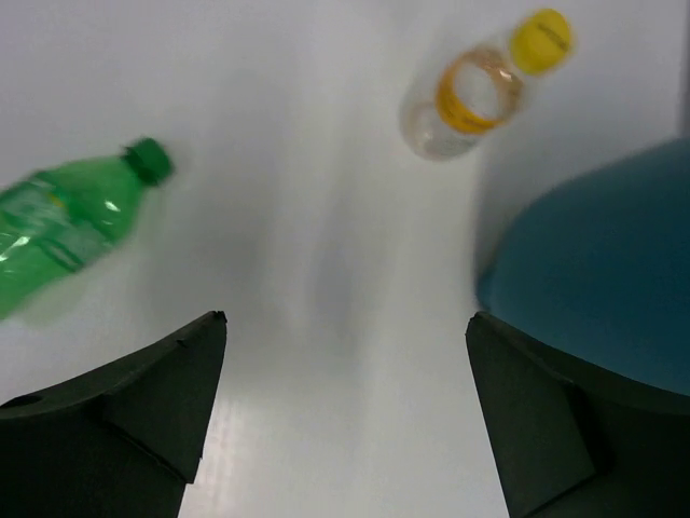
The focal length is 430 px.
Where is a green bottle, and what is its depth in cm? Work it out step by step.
Position in the image: (63, 216)
Endpoints: (42, 170), (97, 258)
Size in pixels = sqrt((97 - 42)**2 + (258 - 170)**2) = 104 px
Real size ~ 5.8 cm
Distance from the camera = focal length * real size / size in pixels = 430 * 5.8 / 104 = 24.0 cm
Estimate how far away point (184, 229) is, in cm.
30.8
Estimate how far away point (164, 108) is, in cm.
30.8
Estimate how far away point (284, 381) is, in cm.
32.1
